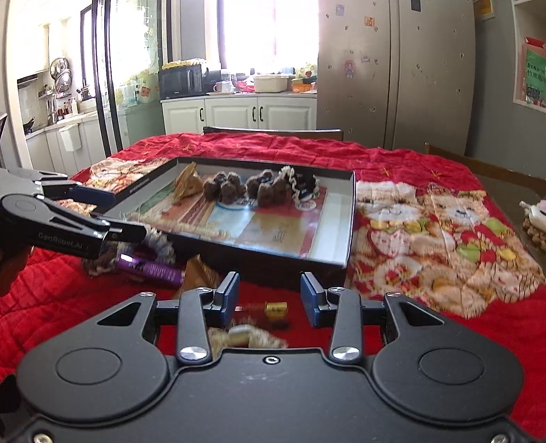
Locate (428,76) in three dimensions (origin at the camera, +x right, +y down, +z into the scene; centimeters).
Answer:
(83.7, -77.1, 104.8)

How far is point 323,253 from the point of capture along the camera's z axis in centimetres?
27.0

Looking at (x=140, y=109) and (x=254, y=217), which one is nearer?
(x=254, y=217)

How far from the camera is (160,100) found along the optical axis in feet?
6.733

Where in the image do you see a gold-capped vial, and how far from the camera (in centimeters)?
[269, 308], 19.3 centimeters

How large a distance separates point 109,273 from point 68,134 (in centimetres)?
296.9

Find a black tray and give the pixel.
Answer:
(349,211)

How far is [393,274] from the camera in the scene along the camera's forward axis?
242 mm

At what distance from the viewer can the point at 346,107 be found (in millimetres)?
1289

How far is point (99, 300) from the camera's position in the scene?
0.701 ft

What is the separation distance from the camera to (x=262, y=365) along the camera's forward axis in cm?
5.3

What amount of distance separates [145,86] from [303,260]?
239.5cm

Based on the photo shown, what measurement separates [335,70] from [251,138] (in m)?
0.894

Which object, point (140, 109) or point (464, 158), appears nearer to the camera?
point (464, 158)

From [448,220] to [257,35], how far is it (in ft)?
7.619

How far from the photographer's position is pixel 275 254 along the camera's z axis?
8.49 inches

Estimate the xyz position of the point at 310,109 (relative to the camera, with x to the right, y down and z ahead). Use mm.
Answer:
(263, -781, 1685)

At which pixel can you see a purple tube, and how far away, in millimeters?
(154, 271), 233 millimeters

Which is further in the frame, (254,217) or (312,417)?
(254,217)

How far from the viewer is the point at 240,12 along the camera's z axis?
1.794m
